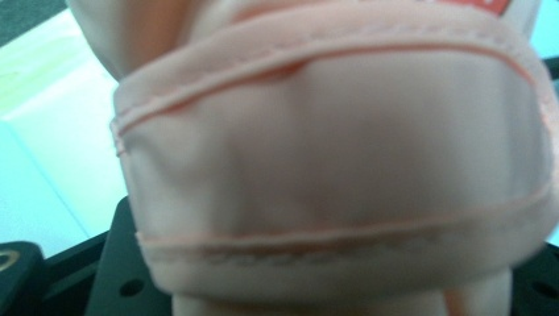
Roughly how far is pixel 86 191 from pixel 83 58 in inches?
5.55

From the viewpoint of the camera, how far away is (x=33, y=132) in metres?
0.254

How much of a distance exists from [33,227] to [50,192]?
0.028 metres

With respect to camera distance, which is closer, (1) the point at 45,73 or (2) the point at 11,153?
(2) the point at 11,153

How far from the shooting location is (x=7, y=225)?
224mm

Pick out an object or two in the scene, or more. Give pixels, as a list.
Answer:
- stitched cuff band (330, 171)

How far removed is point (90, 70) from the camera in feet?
0.902

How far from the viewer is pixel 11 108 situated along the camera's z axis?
263 mm

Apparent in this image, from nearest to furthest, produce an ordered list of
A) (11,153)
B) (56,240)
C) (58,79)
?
(56,240), (11,153), (58,79)

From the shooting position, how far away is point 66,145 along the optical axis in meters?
0.251

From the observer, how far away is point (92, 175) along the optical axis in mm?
243

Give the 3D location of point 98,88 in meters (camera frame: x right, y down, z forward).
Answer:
(-0.172, -0.066, 0.269)

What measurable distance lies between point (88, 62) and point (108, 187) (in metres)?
0.132

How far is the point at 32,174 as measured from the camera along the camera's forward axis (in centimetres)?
23.9

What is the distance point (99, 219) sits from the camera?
0.233m

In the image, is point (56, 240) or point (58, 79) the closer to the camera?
point (56, 240)

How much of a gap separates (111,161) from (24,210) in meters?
0.073

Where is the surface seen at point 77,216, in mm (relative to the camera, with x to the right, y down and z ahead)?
(-166, 48, 233)
